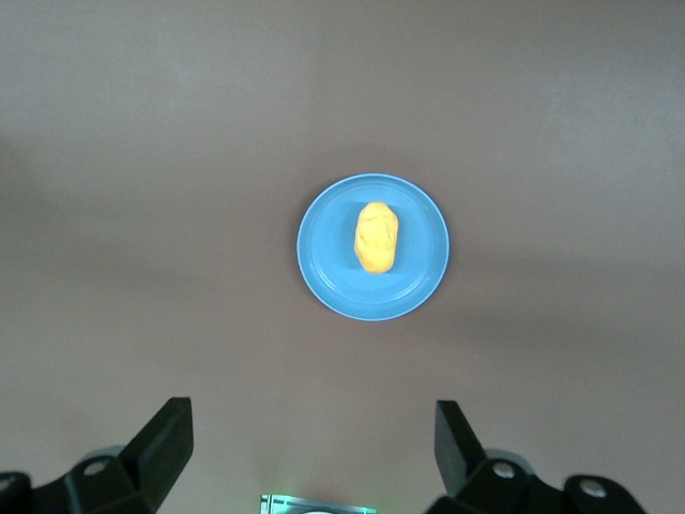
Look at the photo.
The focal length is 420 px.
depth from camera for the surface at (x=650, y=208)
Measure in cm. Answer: The depth is 53.0 centimetres.
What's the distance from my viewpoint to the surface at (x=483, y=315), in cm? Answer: Approximately 57.9 centimetres.
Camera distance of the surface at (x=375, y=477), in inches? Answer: About 26.2 inches from the camera.
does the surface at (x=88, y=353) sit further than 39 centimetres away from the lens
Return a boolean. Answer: true
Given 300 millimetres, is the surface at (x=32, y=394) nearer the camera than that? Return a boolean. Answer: false
